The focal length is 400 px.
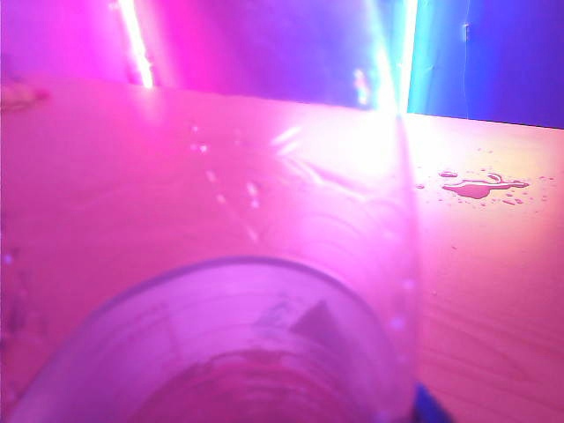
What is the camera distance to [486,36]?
1424mm

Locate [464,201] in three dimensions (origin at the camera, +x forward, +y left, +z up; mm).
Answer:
(351, -155, 8)

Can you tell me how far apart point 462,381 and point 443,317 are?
4.3 cm

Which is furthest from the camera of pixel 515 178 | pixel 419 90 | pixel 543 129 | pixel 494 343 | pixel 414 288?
pixel 419 90

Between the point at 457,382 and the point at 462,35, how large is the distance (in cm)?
154.8

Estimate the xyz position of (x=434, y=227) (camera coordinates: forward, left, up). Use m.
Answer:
(0.321, -0.117, -0.014)

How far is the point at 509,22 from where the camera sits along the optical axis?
1368 millimetres

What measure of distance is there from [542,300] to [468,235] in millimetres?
74

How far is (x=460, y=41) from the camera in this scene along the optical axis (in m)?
1.473

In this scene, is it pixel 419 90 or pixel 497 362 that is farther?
pixel 419 90

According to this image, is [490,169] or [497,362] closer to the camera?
[497,362]

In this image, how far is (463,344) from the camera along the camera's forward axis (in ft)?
0.737

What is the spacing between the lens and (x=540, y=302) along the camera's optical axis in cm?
24.6

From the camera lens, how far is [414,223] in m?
0.329

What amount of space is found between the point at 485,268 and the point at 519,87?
1435 mm

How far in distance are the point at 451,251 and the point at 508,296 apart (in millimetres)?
51

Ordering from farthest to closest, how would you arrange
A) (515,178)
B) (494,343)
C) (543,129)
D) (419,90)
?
(419,90), (543,129), (515,178), (494,343)

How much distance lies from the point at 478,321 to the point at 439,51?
59.89 inches

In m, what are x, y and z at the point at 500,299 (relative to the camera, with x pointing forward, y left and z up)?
(0.251, -0.133, -0.055)

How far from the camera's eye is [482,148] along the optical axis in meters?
0.443

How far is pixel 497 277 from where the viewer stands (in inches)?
10.55

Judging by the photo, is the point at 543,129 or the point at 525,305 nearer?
the point at 525,305

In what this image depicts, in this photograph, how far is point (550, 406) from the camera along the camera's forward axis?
0.190 metres
